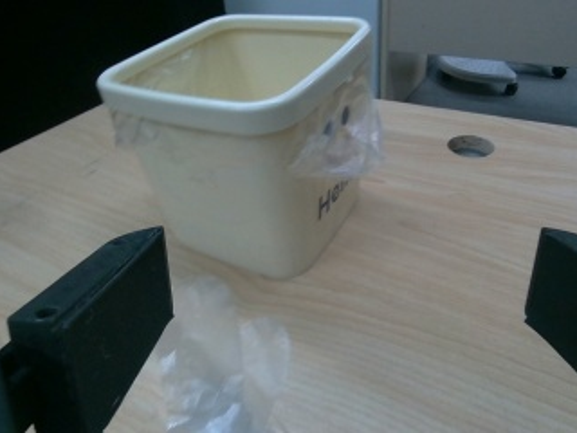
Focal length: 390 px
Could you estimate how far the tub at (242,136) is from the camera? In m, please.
0.23
